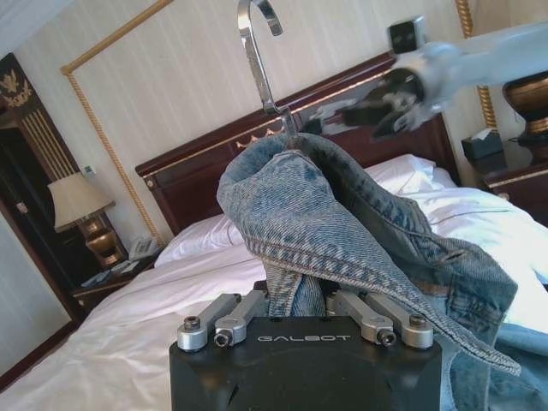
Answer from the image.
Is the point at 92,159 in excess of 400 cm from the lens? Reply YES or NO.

NO

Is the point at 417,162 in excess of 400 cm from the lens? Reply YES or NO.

NO

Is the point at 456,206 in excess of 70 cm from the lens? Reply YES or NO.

YES

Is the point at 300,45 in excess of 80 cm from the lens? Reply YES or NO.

YES

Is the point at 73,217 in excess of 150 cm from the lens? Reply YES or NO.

YES

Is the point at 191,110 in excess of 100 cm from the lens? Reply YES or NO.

YES

